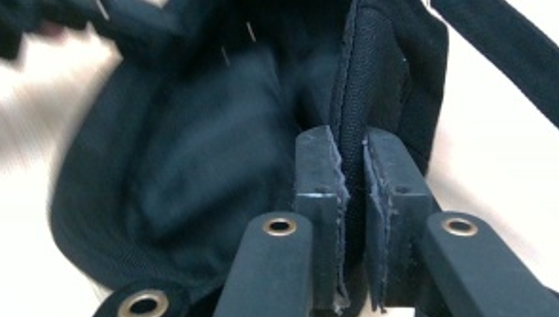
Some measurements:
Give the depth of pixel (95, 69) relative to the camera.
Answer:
roughly 289 mm
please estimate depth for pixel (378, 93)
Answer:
roughly 119 mm
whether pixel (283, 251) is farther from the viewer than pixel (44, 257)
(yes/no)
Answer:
no
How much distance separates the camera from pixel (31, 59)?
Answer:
roughly 312 mm
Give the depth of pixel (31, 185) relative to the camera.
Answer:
roughly 234 mm
